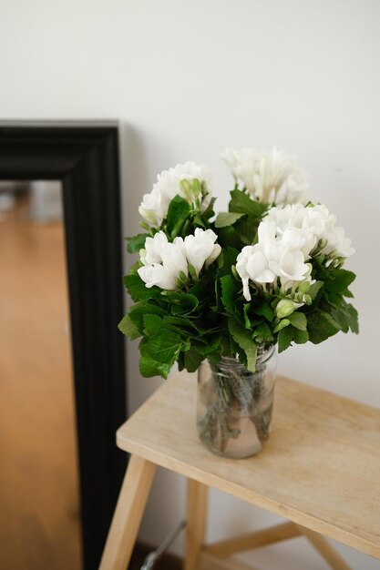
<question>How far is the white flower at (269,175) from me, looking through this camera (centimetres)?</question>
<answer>~108.0 centimetres</answer>
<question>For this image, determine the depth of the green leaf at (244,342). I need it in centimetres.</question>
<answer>~94.5 centimetres</answer>
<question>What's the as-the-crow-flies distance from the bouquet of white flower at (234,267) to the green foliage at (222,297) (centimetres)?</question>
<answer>~4.0 centimetres</answer>
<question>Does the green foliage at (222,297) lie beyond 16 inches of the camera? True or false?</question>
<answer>True</answer>
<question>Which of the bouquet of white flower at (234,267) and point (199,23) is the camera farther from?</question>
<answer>Point (199,23)</answer>
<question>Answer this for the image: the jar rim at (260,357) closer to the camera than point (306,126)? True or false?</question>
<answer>True</answer>
